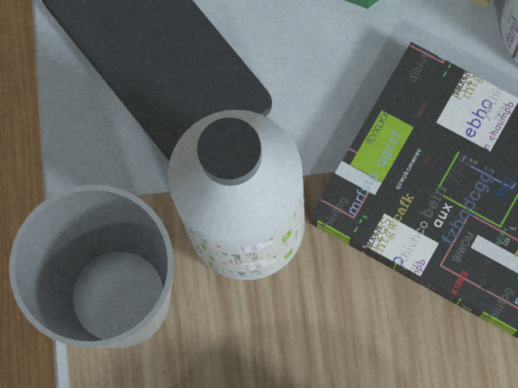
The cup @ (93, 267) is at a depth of 33.4 inches.
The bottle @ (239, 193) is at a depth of 27.8 inches.
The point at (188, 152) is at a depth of 28.4 inches.
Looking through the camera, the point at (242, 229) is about 28.5 inches away.
